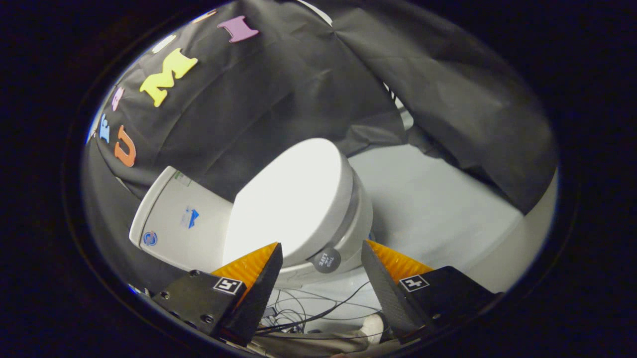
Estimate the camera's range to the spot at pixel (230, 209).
I'd say 53.4 cm.
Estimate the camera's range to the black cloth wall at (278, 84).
I'd say 70.5 cm.
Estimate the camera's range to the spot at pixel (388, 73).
I'd say 45.5 cm.
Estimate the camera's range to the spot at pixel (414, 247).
I'd say 45.6 cm.
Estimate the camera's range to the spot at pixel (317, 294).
I'd say 49.0 cm.
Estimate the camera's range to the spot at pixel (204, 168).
I'd say 87.3 cm.
